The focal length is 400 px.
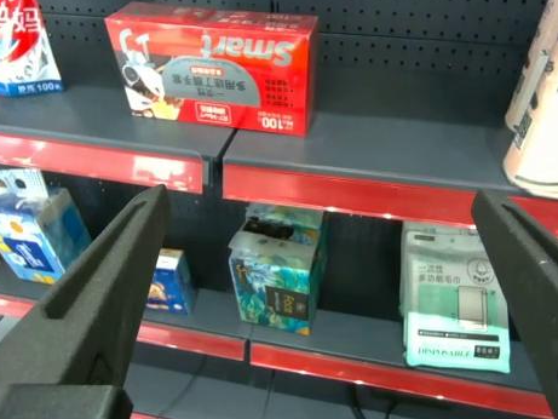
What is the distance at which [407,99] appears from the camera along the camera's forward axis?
0.556 meters

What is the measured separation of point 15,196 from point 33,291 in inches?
7.45

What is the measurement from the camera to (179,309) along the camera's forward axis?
71.8 cm

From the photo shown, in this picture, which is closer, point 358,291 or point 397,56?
point 397,56

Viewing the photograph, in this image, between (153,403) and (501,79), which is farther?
(153,403)

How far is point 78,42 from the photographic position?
70.3cm

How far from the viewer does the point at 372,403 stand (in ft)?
2.960

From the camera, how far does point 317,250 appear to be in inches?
26.04

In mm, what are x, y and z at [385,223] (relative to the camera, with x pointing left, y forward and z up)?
(-215, 794, -29)

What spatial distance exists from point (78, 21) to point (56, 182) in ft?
0.998

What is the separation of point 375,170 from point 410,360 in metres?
0.387

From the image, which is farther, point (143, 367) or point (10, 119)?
point (143, 367)

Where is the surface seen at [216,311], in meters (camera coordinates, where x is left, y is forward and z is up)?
(0.115, 0.739, -0.190)

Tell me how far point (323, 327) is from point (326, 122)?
391 millimetres

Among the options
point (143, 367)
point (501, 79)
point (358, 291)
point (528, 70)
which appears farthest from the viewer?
point (143, 367)

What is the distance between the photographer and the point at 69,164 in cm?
48.8

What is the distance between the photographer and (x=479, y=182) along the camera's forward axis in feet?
1.362

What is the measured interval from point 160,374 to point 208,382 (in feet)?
0.405

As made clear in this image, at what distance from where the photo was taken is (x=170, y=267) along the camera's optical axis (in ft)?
2.155

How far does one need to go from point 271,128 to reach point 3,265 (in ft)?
2.161

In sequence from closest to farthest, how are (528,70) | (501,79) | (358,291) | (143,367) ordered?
(528,70)
(501,79)
(358,291)
(143,367)

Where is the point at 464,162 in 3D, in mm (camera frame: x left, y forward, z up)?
(-210, 444, 52)

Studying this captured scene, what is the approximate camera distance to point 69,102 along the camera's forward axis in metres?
0.548
